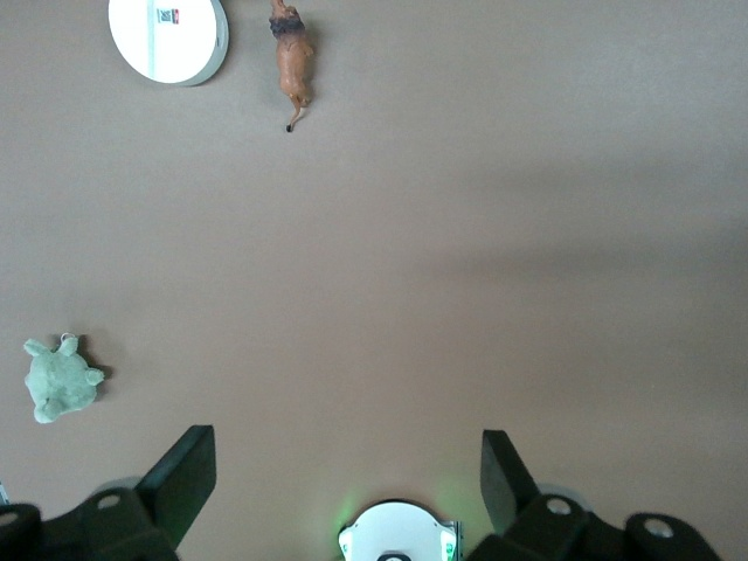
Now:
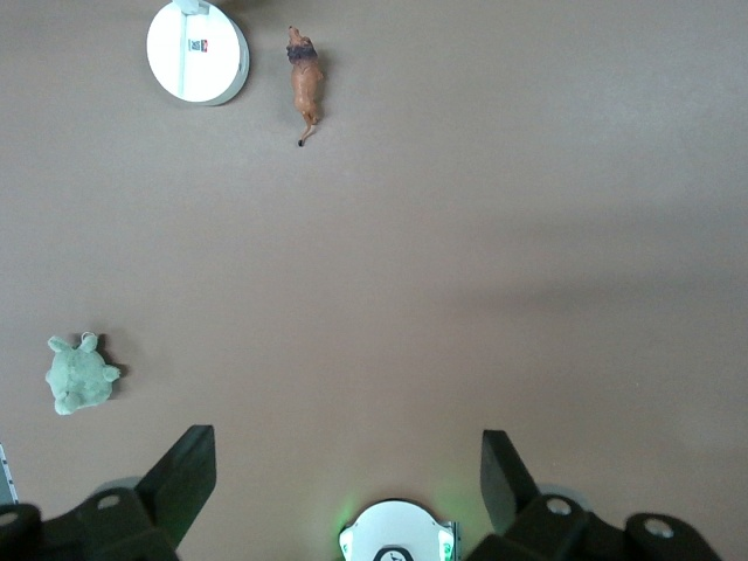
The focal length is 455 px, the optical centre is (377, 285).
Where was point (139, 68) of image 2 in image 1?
[103, 45]
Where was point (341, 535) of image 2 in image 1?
[341, 535]
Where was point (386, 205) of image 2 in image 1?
[384, 196]
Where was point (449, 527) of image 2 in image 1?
[451, 527]
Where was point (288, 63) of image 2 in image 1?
[272, 37]
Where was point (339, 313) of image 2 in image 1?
[335, 313]
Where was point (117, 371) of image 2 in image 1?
[101, 373]
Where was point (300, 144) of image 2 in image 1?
[289, 129]
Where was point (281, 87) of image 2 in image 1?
[265, 64]
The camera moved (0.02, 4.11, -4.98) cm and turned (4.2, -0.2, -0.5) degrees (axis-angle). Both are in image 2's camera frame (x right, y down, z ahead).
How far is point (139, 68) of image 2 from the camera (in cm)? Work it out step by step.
Match in image 1: (103, 45)
Lens distortion: small
With the camera's turn undone = (103, 45) rotated by (-4.2, 0.2, 0.5) degrees = (117, 84)
Shift in x = 117 - 139 = -22 px
Pixels from centre = 117 - 377 = -260 px
Depth = (focal length * move right - pixels from centre * move ahead) / shift = (455 * 0.02 - (-260) * (-4.98)) / (-22) = (9.1 - 1294.8) / (-22) = -1285.7 / (-22) = 58.4 cm
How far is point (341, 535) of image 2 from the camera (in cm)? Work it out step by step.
Match in image 1: (341, 535)
Lens distortion: small
With the camera's turn undone = (341, 535) rotated by (-4.2, 0.2, 0.5) degrees = (339, 580)
Shift in y = 580 - 535 = 45 px
Pixels from centre = 580 - 285 = 295 px
Depth = (focal length * move down - pixels from centre * move ahead) / shift = (455 * 4.11 - 295 * (-4.98)) / 45 = (1870.05 - (-1469.1)) / 45 = 3339.15 / 45 = 74.2 cm
